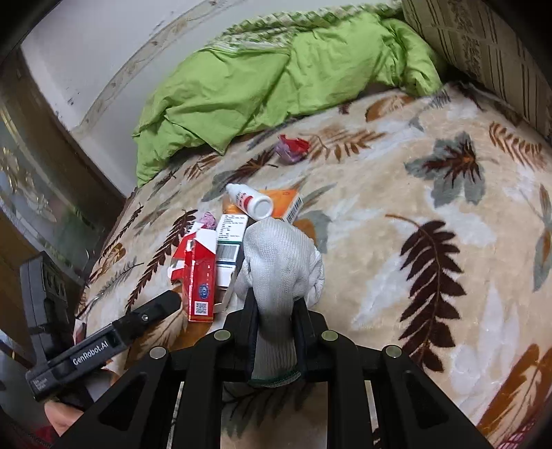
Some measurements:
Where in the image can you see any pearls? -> I don't see the pearls anywhere in the frame.
At which pixel can you see an orange box, and how far away, in cm? -> column 286, row 200, 24.5 cm
How big is the depth gap between the surface at column 158, row 230 and the surface at column 233, row 338? (in cm) -> Around 32.2 cm
Point to a bottle, then give the depth in cm. -> column 248, row 200, 22.8 cm
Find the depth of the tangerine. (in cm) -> There isn't a tangerine in this view.
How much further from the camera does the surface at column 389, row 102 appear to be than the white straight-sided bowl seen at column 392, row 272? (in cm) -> I can't answer that: there isn't a white straight-sided bowl in the photo.
